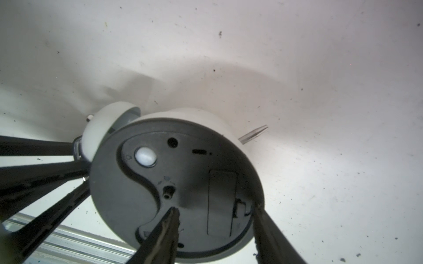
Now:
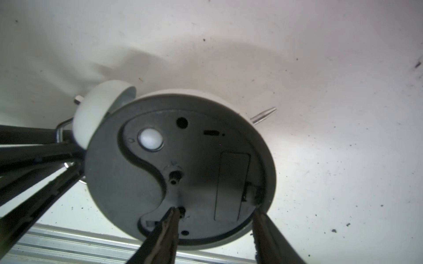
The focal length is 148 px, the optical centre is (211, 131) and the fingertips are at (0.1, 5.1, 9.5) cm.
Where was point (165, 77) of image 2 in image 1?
[171, 98]
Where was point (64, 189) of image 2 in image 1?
[79, 201]
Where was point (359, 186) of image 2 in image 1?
[371, 215]
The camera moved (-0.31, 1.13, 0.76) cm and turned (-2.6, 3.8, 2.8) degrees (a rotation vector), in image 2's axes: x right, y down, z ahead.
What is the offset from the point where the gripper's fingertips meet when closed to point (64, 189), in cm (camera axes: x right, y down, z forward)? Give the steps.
Match in image 1: (79, 201)
Lens distortion: small, but non-square pixels can throw off triangulation
Estimated depth ≈ 9.1 cm
Right of the camera ≈ -9.1 cm
Down from the camera ≈ 3.4 cm
From the fingertips = (right, down, depth) − fingertips = (-9.1, 3.4, 9.1) − (0.1, 5.1, 9.5) = (-9.2, -1.7, -0.4) cm
Is that point where the fingertips would close? no
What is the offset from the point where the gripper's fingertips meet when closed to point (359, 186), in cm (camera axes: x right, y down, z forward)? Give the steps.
Match in image 1: (371, 215)
Lens distortion: small
With the camera's turn undone = (371, 215) rotated by (2.6, -3.8, -2.8) degrees = (351, 194)
Parallax in x = 351 − 359 = -8 px, too small to triangulate
Estimated depth ≈ 16.6 cm
Right of the camera ≈ 16.6 cm
Down from the camera ≈ 5.8 cm
From the fingertips = (right, down, depth) − fingertips = (16.6, 5.8, 16.6) − (0.1, 5.1, 9.5) = (16.5, 0.7, 7.1) cm
Is that point where the fingertips would close? no
